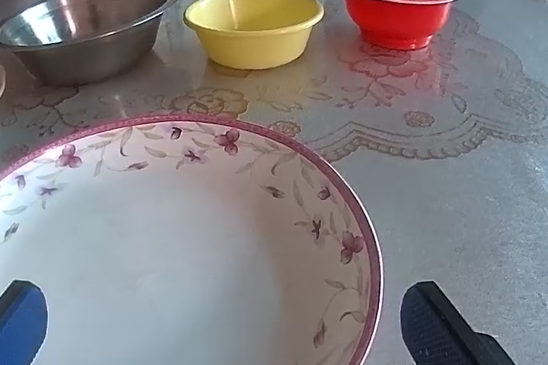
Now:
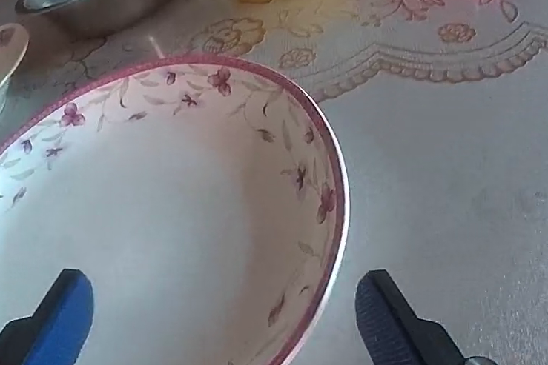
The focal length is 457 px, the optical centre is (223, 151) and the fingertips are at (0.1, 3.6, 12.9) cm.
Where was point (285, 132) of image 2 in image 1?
[296, 190]
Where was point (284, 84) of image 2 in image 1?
[298, 148]
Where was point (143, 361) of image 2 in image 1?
out of view
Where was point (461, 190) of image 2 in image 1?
[446, 241]
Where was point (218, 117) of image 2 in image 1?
[223, 173]
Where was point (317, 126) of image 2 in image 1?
[334, 184]
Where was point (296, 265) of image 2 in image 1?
[329, 298]
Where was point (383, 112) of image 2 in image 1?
[371, 179]
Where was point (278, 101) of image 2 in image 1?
[289, 163]
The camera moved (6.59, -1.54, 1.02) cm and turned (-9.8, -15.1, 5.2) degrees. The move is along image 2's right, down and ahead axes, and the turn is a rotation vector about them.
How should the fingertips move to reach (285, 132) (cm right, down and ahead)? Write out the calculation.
Match in image 1: (296, 190)
Lens distortion: small
With the camera's turn undone = (296, 190) rotated by (9.8, 15.1, -5.2) degrees = (428, 98)
Disparity in x = 428 - 285 = 143 px
Pixels from centre = 428 - 223 = 205 px
Depth = (focal length * move right - pixels from centre * move ahead) / disparity = (457 * 6.59 - 205 * 1.02) / 143 = (3011.63 - 209.1) / 143 = 2802.53 / 143 = 19.6 cm
Right of the camera = (x - centre x) * depth / focal length = (285 - 223) * 19.6 / 457 = 2.7 cm
Down from the camera = (y - centre y) * depth / focal length = (132 - 151) * 19.6 / 457 = -0.8 cm
Offset = (right, down, depth) - fingertips = (2.7, -0.8, 19.6) - (0.1, 3.6, 12.9) = (2.6, -4.4, 6.7) cm
Is that point where the fingertips would close? no
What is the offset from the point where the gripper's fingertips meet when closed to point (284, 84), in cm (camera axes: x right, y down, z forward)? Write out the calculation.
Match in image 1: (298, 148)
Lens distortion: small
With the camera's turn undone = (298, 148) rotated by (9.8, 15.1, -5.2) degrees = (429, 52)
Disparity in x = 429 - 284 = 145 px
Pixels from centre = 429 - 223 = 206 px
Depth = (focal length * move right - pixels from centre * move ahead) / disparity = (457 * 6.59 - 206 * 1.02) / 145 = (3011.63 - 210.12) / 145 = 2801.51 / 145 = 19.3 cm
Right of the camera = (x - centre x) * depth / focal length = (284 - 223) * 19.3 / 457 = 2.6 cm
Down from the camera = (y - centre y) * depth / focal length = (84 - 151) * 19.3 / 457 = -2.8 cm
Offset = (right, down, depth) - fingertips = (2.6, -2.8, 19.3) - (0.1, 3.6, 12.9) = (2.5, -6.4, 6.4) cm
Is that point where the fingertips would close? no
